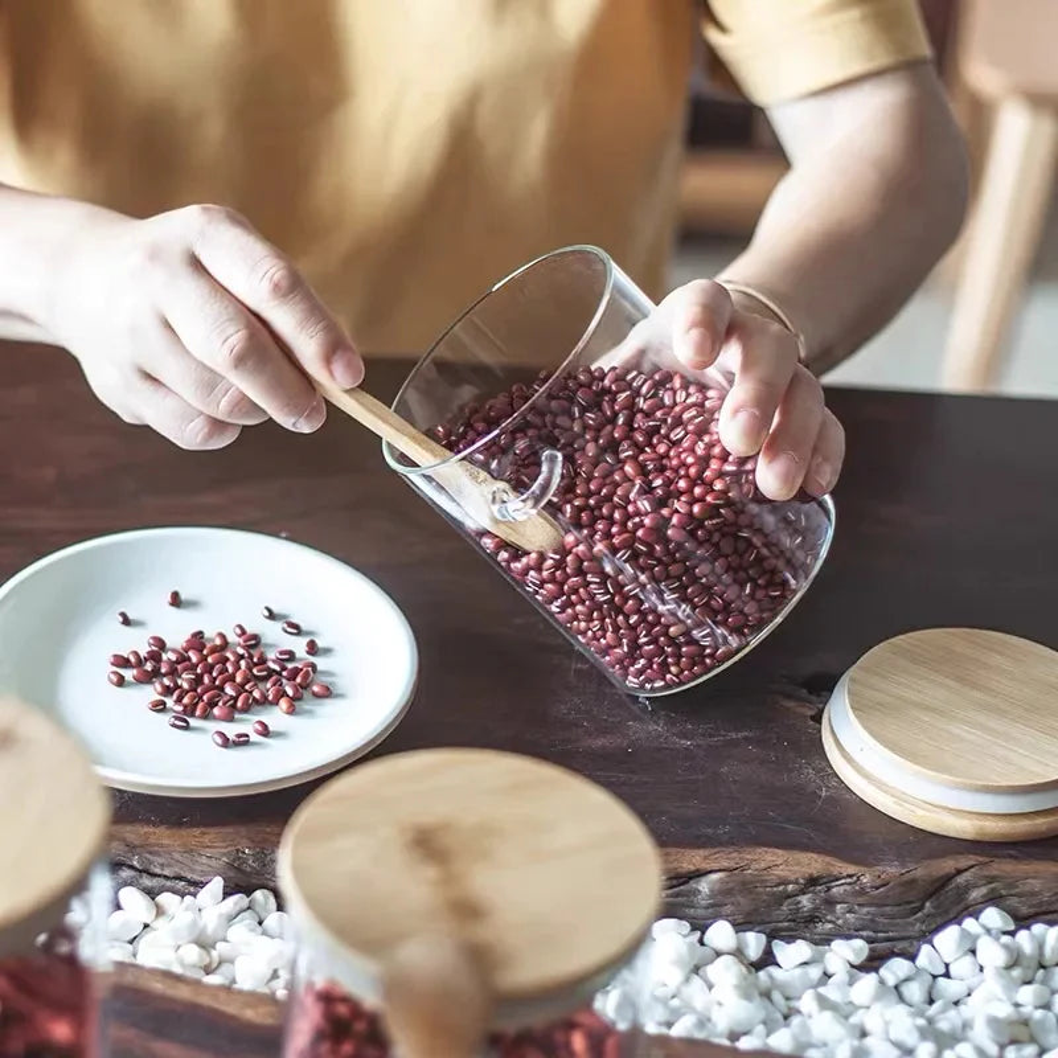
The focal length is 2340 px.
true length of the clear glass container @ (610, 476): 14.2 centimetres
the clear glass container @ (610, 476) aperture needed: 9.6 centimetres
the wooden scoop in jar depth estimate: 73.3 centimetres
